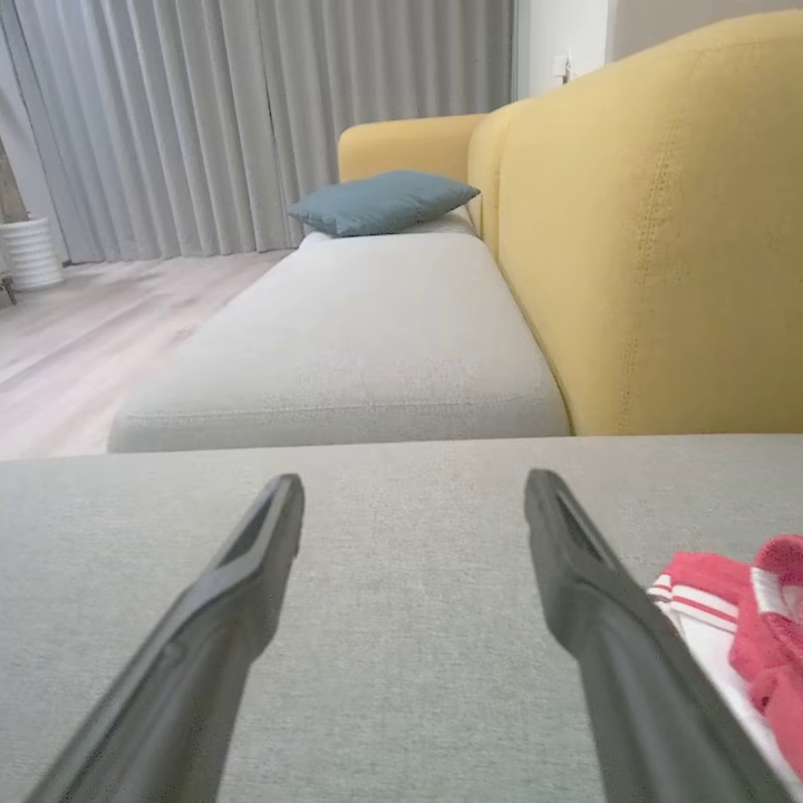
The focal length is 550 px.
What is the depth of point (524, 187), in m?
1.012
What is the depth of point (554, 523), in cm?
9.3
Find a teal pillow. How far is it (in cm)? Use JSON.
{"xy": [402, 199], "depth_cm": 162.4}
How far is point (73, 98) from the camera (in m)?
3.306
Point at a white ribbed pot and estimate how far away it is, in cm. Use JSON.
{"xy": [35, 265], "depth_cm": 300.3}
